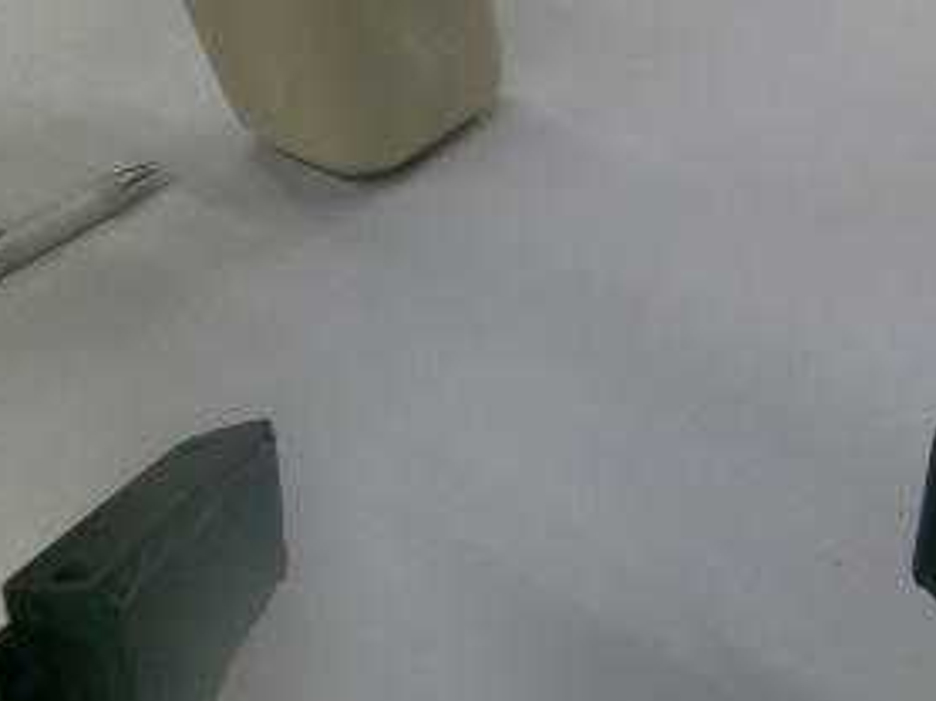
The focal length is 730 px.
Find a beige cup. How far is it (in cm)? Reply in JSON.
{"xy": [355, 75], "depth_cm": 21.3}
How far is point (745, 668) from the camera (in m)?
0.131
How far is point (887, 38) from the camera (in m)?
0.276
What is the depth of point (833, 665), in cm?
13.0
